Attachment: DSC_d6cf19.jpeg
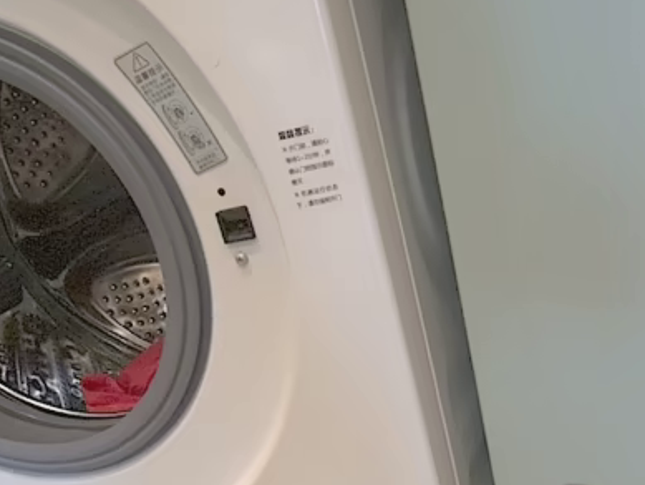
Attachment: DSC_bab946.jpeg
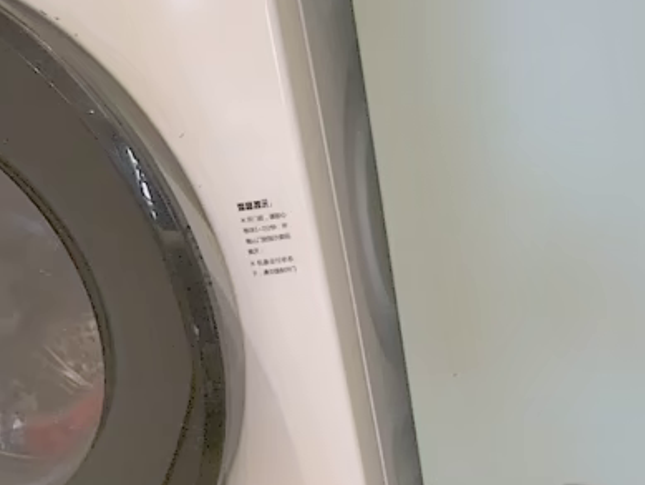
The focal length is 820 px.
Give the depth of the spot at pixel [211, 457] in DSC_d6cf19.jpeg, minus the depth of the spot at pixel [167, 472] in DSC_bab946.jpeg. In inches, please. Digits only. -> 3.3
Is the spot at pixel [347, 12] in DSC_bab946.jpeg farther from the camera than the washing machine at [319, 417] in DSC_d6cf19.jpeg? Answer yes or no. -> No
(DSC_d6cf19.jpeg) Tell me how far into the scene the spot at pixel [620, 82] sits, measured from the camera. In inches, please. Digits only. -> 17.9
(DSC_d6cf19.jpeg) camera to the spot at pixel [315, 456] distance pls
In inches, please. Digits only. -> 22.4
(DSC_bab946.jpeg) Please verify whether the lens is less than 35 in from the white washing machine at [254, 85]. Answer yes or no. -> Yes
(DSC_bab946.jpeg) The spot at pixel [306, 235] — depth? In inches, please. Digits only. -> 19.9
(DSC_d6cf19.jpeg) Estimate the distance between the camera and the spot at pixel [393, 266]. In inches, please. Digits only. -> 20.2
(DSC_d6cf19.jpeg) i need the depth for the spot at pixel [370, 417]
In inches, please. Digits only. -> 21.5
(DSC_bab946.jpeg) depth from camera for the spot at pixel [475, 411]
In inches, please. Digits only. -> 20.5
